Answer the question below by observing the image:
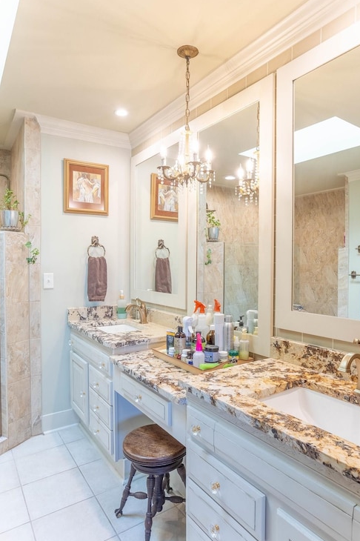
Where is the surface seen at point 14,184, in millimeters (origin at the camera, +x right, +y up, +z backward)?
(-1623, 847, -3258)

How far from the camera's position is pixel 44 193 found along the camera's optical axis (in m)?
2.79

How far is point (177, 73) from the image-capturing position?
2.06 meters

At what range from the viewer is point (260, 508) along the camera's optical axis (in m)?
0.99

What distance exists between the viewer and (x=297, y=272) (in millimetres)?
1579

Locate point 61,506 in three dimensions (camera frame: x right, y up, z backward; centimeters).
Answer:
(-70, -140, -192)

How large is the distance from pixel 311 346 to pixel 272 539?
779 millimetres

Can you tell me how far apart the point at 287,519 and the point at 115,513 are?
1317mm

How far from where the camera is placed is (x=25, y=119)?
268 centimetres

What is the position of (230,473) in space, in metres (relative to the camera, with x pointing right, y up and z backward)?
(0.17, -0.71, -1.11)

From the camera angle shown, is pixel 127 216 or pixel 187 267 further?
pixel 127 216

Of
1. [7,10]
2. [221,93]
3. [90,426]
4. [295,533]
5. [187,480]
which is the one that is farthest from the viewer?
[90,426]

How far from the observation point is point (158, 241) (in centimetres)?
275

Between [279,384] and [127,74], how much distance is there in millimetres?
2009

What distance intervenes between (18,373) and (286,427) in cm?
237

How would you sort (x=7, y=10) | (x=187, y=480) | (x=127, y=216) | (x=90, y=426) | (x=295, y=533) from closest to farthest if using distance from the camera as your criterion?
(x=295, y=533)
(x=187, y=480)
(x=7, y=10)
(x=90, y=426)
(x=127, y=216)

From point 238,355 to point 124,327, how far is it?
50.8 inches

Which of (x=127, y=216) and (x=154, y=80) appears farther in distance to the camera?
(x=127, y=216)

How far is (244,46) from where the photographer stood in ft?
5.78

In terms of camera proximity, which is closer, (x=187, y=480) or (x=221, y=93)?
(x=187, y=480)

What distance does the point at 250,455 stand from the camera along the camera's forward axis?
1037 mm

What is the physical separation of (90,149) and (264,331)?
2291mm

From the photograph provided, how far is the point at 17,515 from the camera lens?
1869mm
